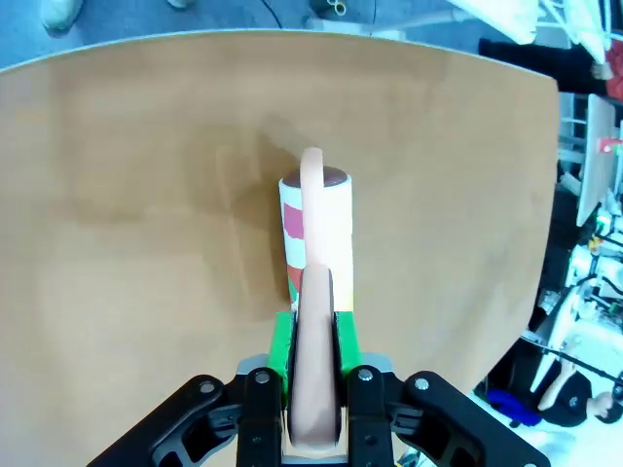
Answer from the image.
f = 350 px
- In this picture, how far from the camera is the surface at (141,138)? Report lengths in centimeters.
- Approximately 17.2 cm.
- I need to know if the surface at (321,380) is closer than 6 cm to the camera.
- Nope.
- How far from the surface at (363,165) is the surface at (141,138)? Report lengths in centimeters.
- Approximately 16.9 cm.
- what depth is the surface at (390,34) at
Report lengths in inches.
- Approximately 47.1 in.
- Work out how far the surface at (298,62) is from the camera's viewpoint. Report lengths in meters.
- Approximately 0.216 m.
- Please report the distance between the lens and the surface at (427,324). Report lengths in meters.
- Approximately 0.409 m.
